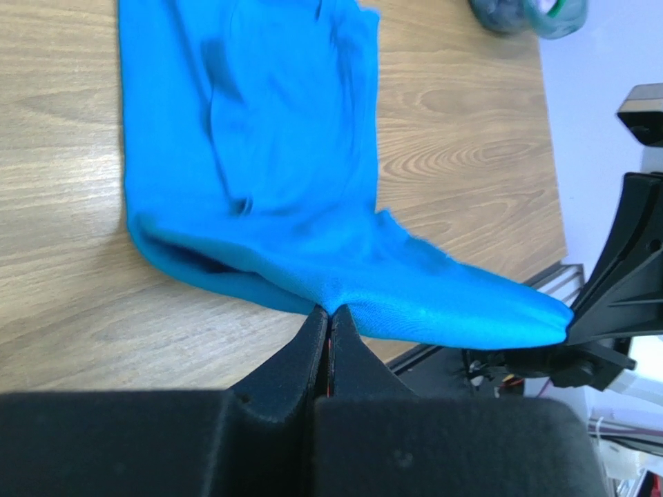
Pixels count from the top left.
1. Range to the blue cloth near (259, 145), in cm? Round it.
35 centimetres
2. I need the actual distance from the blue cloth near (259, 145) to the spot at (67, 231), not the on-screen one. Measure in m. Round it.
0.15 metres
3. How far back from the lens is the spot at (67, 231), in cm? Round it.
26 centimetres
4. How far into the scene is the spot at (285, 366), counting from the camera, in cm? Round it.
9 centimetres
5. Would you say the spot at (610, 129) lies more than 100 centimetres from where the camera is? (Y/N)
N
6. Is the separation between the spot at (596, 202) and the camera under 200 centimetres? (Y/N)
Y
